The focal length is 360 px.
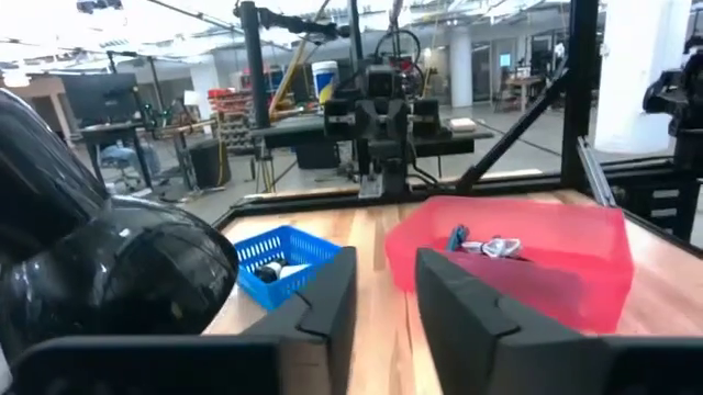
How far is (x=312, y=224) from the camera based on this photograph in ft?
2.357

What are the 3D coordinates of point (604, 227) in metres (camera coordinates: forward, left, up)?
(0.476, -0.338, -0.037)

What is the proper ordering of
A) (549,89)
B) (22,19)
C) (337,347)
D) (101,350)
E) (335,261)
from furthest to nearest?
(22,19) → (549,89) → (335,261) → (337,347) → (101,350)

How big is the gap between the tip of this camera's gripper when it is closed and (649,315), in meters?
0.450

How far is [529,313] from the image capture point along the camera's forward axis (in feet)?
0.217

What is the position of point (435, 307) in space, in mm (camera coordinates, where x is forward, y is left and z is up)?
(86, -20, -26)

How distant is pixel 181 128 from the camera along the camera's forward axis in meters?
3.777

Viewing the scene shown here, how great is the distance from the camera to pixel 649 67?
288.1 cm

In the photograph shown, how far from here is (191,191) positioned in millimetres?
3588

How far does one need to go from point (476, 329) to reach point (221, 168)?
3867 millimetres

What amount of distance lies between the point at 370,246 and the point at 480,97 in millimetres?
4066

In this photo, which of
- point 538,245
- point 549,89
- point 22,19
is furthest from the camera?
point 22,19

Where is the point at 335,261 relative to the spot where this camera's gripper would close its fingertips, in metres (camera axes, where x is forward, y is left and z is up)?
(-0.015, 0.015, 0.003)

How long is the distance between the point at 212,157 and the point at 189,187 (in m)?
0.385

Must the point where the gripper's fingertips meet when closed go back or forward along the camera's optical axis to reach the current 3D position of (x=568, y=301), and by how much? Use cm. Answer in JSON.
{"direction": "forward", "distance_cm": 24.7}

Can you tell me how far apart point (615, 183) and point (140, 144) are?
405.6cm

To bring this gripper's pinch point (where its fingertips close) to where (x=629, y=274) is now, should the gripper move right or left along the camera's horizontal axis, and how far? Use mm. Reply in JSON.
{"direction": "right", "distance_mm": 257}

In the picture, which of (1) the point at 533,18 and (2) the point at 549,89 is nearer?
(2) the point at 549,89

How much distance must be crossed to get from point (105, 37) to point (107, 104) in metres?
0.725

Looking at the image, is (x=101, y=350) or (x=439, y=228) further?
(x=439, y=228)

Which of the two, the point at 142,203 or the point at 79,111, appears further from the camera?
the point at 79,111

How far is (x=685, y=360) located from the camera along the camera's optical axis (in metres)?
0.035

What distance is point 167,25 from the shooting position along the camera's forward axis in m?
3.712

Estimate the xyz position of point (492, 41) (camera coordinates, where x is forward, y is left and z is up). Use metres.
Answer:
(3.902, -1.526, 1.763)

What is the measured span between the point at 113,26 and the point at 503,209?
176.44 inches

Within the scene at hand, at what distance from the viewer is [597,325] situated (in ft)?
1.196

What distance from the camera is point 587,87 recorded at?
0.674 meters
